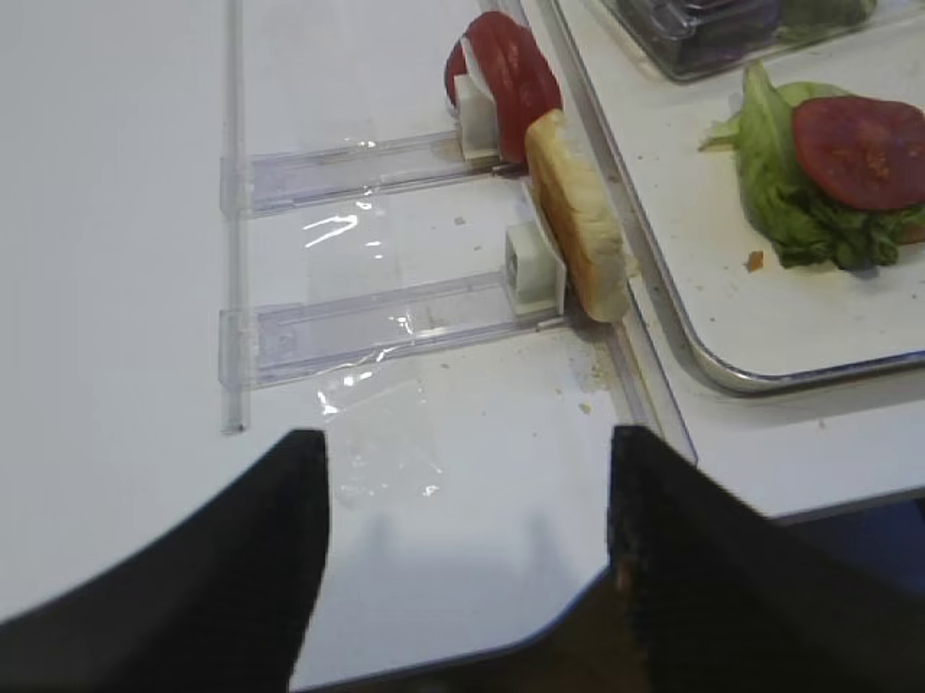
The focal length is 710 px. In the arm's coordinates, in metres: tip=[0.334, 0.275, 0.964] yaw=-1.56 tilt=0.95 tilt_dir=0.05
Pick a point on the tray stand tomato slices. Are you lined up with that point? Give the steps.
Tray stand tomato slices: at (506, 65)
Where the gripper would land if lowered straight down: (487, 635)
Offset right in the picture ≈ 0.016 m
Offset up in the picture ≈ 0.240 m
Picture right, in the arm's axes = (cos(yaw), sin(yaw)) = (cos(-1.56), sin(-1.56)) = (0.011, -1.000)
Picture up, in the arm's axes = (-sin(yaw), cos(yaw)) = (1.000, 0.011)
Move = offset right × picture right + offset up × picture up = 0.016 × (0.011, -1.000) + 0.240 × (1.000, 0.011) = (0.240, -0.013) m
Goal = tip + move = (0.334, 0.275) + (0.240, -0.013) = (0.574, 0.262) m
Length of the move = √(0.240² + (-0.013)²) = 0.240 m
Lined up (within 0.02 m)? 0.240 ≥ 0.02, so no
